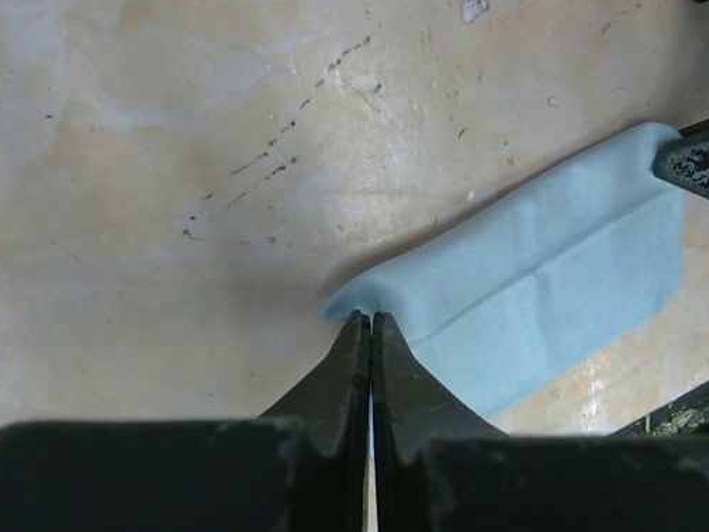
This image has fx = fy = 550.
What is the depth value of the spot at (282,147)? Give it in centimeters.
13.8 cm.

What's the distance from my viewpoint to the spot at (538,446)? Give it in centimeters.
Estimated at 3.3 cm.

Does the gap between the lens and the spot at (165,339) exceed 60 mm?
yep

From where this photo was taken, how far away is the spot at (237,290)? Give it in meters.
Around 0.144 m.

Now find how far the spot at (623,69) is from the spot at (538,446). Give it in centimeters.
They're about 17.2 cm apart.

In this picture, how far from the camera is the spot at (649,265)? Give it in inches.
Close to 7.6 in.

